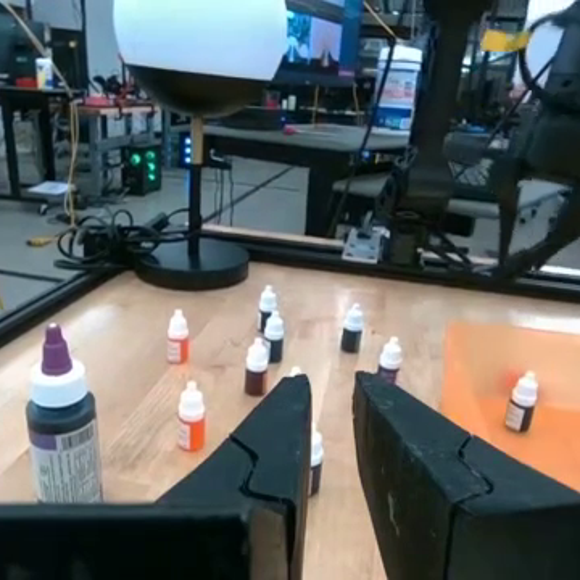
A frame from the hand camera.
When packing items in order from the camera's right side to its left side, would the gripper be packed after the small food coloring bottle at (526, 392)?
yes
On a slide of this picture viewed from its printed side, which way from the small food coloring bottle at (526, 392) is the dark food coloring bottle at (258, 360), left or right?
left
